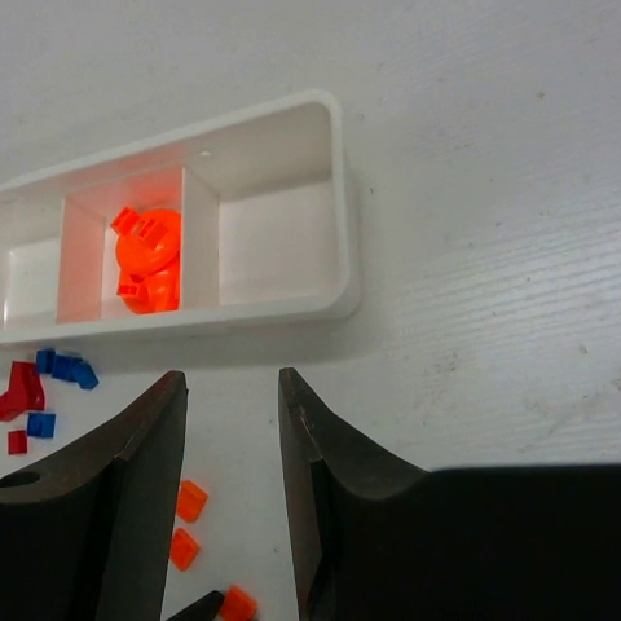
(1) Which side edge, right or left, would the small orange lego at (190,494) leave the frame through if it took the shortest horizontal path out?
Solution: left
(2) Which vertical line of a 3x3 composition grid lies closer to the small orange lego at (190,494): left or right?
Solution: left
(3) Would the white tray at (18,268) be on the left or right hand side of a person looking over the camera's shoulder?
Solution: left
